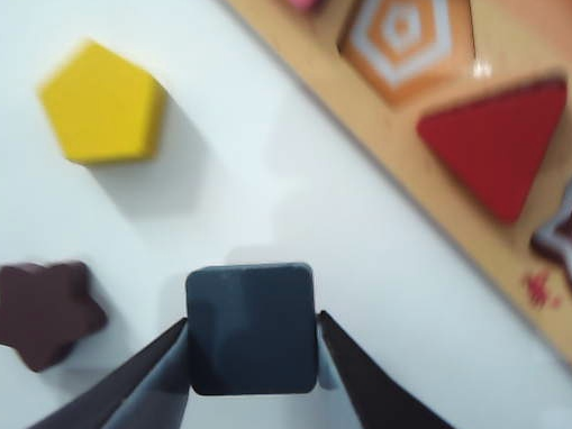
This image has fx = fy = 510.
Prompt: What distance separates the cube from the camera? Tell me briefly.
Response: The cube appears at a camera distance of 4.8 in.

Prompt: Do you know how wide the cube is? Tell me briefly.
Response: The cube is roughly 1.2 in across.

